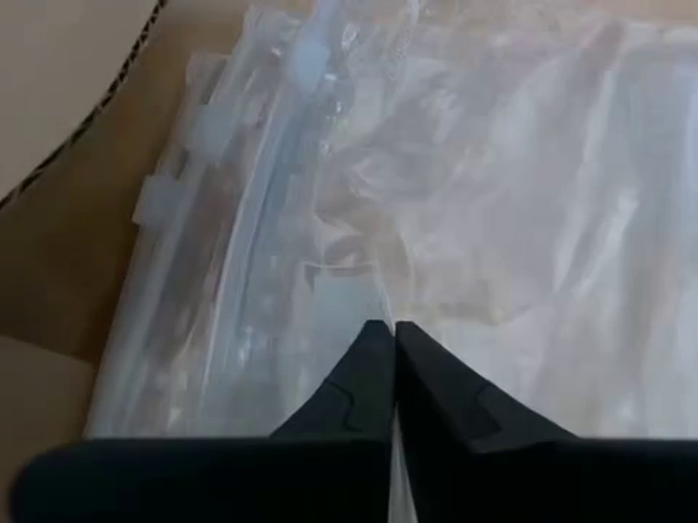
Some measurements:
1. How far is the surface at column 671, row 302 from the surface at column 195, row 347 in millimetres? Roughly is fine.
113
2. How distant is the surface at column 287, row 87 from the surface at column 371, row 161 in millimetres? Roughly is fine.
33
3. Which is nearer to us in this shot, the surface at column 505, row 35 or the surface at column 195, row 347?
surface at column 195, row 347
4. Quick one: depth of the surface at column 287, row 87 in millimetres? Roughly is fine.
135
5. How much distance separates the camera from the surface at column 371, row 161 in millimetres? Roughly is fine.
130
6. Given 300 millimetres, is the surface at column 255, row 313 nearer the camera than that? Answer yes or no.
yes
